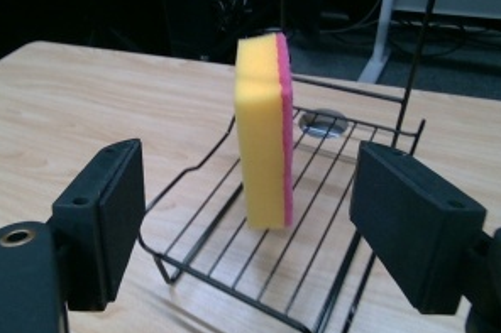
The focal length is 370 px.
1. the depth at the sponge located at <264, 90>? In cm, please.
18
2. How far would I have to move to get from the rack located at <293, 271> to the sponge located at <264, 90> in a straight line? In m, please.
0.15
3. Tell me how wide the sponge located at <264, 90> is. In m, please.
0.03
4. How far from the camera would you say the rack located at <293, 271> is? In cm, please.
27
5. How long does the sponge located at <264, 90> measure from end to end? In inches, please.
5
